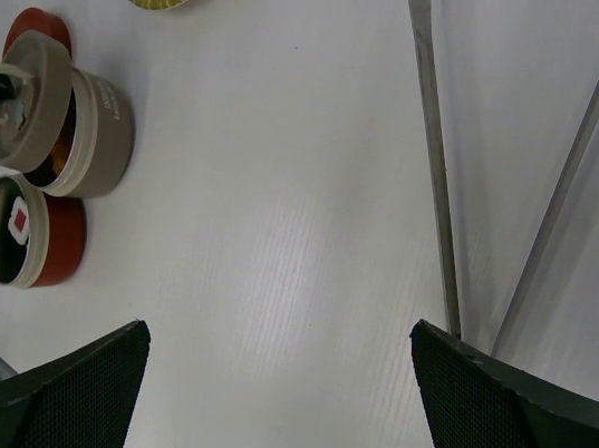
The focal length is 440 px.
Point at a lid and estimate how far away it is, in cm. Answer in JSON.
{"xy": [21, 139], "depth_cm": 34.9}
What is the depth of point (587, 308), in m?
0.206
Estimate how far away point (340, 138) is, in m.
0.279
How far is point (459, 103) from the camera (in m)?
0.238
